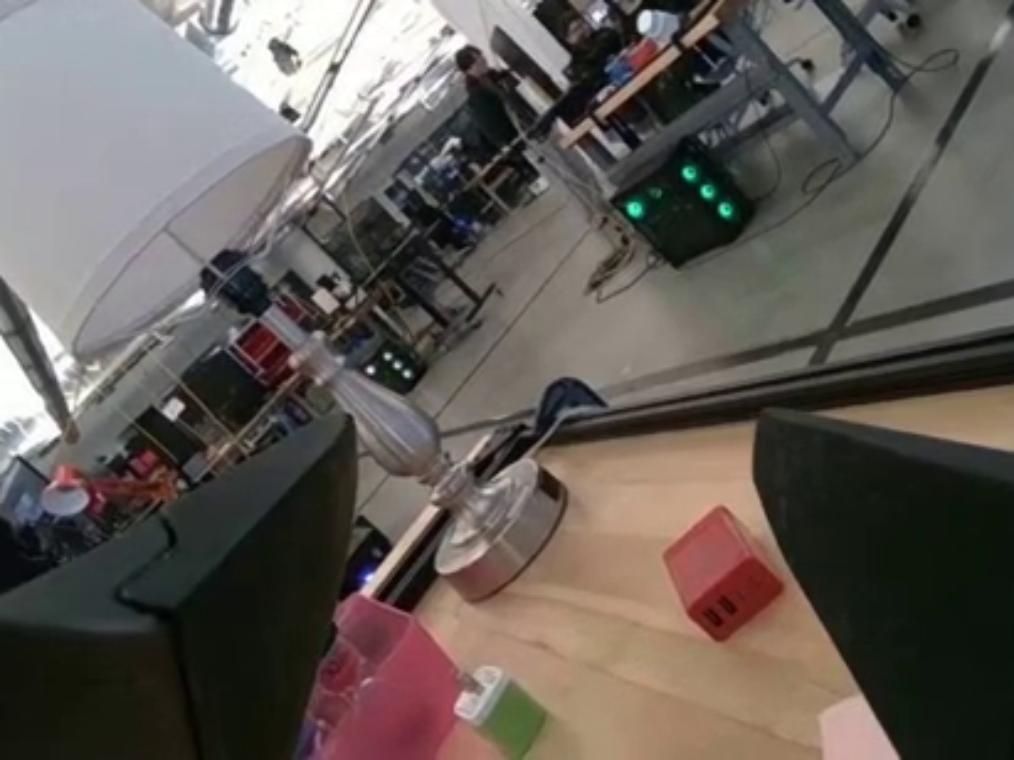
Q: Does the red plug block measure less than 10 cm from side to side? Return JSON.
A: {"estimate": true}
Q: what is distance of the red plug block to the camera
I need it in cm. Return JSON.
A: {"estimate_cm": 39.4}
